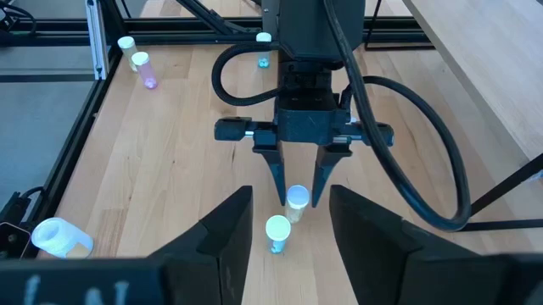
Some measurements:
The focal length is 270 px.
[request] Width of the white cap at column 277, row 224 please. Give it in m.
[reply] Just about 0.026 meters.
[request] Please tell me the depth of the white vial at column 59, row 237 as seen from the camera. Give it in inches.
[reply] It's about 11.3 inches away.
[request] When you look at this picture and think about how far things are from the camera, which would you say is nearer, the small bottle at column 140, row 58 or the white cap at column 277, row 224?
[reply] Looks like the white cap.
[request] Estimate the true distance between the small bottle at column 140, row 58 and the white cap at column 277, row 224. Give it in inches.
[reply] Straight line: 14.4 inches.
